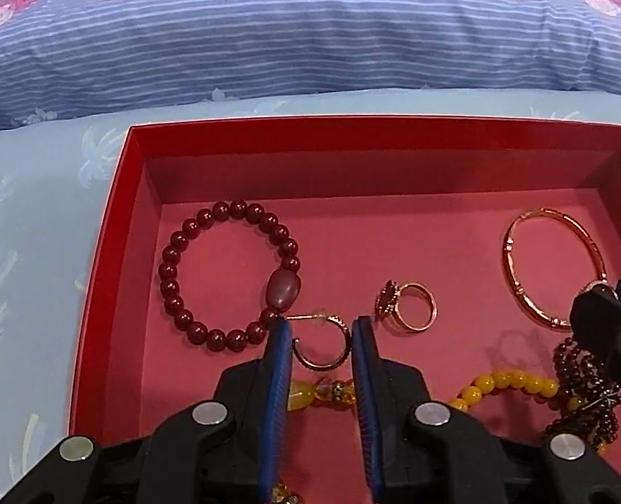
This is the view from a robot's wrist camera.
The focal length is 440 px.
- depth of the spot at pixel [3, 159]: 21.7 cm
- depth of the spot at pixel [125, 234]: 15.2 cm
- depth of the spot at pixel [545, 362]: 16.1 cm
